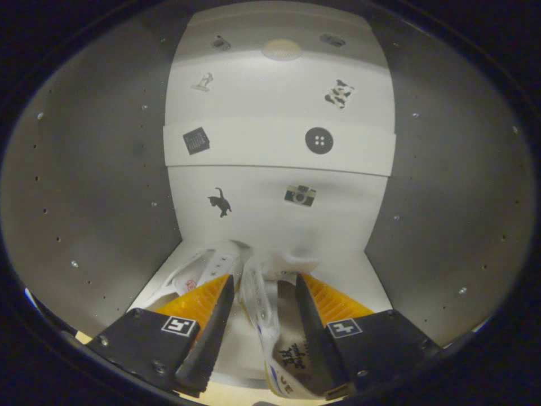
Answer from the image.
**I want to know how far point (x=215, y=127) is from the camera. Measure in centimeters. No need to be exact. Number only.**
21

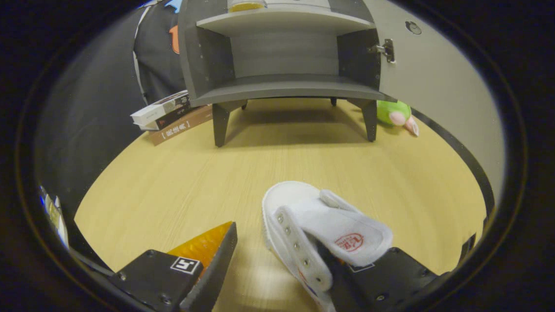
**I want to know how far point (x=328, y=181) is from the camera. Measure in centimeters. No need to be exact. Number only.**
24

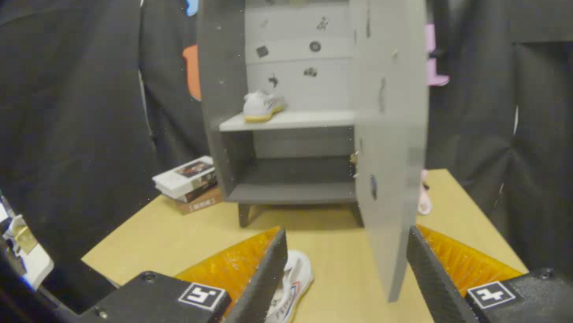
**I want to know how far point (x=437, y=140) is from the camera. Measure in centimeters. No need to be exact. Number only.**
100

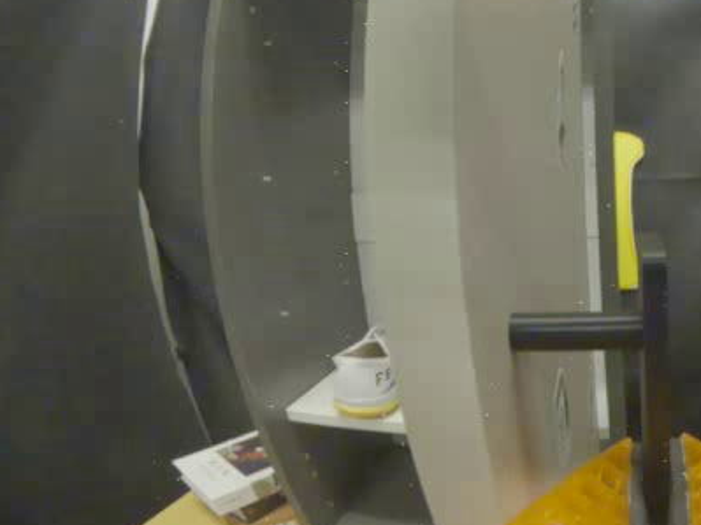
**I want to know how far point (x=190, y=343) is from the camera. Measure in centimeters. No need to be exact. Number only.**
134

